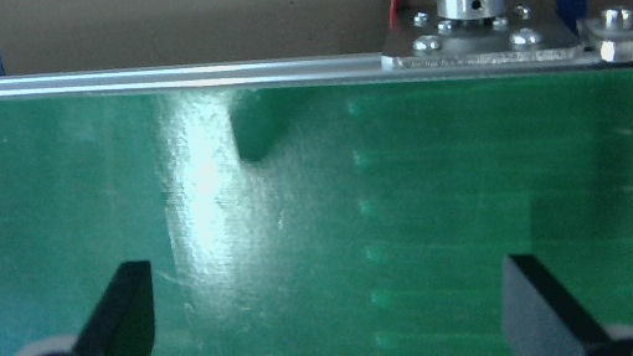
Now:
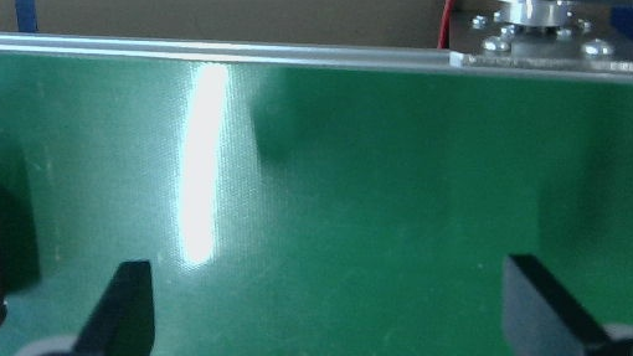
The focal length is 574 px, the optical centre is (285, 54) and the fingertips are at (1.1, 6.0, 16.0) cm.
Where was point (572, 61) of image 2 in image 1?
[499, 53]
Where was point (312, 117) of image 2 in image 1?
[272, 130]
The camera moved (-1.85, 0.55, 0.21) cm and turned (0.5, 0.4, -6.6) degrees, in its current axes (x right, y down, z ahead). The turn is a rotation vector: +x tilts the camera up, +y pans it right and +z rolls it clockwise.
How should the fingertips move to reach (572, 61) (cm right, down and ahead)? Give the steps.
In image 1: (499, 53)
Lens distortion: small
Corrected for the turn = (499, 53) rotated by (-0.5, -0.4, 6.6) degrees = (493, 82)
Shift in x = 493 − 572 = -79 px
Pixels from centre = 493 − 285 = 208 px
Depth = (focal length × move right − pixels from centre × move ahead) / shift = (574 × (-1.85) − 208 × 0.21) / (-79) = (-1061.9 − 43.68) / (-79) = -1105.58 / (-79) = 14.0 cm
Right of the camera = (x − centre x) × depth / focal length = (572 − 285) × 14.0 / 574 = 7.0 cm
Down from the camera = (y − centre y) × depth / focal length = (61 − 54) × 14.0 / 574 = 0.2 cm
Offset = (right, down, depth) − fingertips = (7.0, 0.2, 14.0) − (1.1, 6.0, 16.0) = (5.9, -5.8, -2.0) cm
Between the fingers? no
